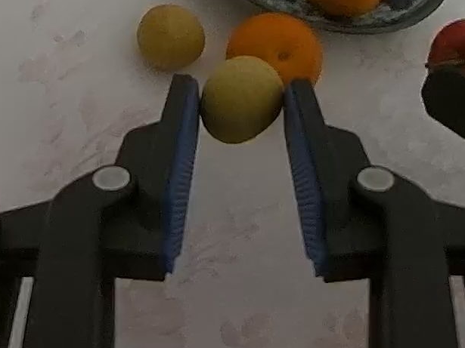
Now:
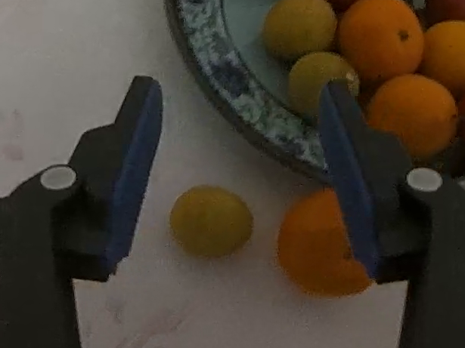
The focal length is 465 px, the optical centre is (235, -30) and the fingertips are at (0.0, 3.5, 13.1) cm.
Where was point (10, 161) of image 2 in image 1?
out of view
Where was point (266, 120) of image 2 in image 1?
out of view
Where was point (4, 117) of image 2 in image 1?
out of view
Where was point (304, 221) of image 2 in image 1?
[250, 34]
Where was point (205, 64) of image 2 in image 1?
out of view
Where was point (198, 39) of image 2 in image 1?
out of view
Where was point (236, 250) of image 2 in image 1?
[190, 63]
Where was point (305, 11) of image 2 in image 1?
out of view
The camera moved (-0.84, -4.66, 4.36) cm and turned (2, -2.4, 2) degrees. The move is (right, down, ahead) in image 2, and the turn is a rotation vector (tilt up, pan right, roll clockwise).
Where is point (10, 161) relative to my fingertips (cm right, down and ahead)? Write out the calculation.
Same point in image 1: out of view, so can't triangulate
Depth by eye ≈ 13.3 cm
Right of the camera ≈ -7.5 cm
Down from the camera ≈ 6.4 cm
Offset = (right, down, depth) - fingertips = (-7.5, 6.4, 13.3) - (0.0, 3.5, 13.1) = (-7.5, 2.9, 0.2) cm
Between the fingers? no
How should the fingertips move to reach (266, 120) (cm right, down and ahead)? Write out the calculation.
Same point in image 1: out of view, so can't triangulate
Depth by eye ≈ 15.5 cm
Right of the camera ≈ 1.1 cm
Down from the camera ≈ 5.2 cm
Offset = (right, down, depth) - fingertips = (1.1, 5.2, 15.5) - (0.0, 3.5, 13.1) = (1.1, 1.7, 2.4) cm
Between the fingers? no
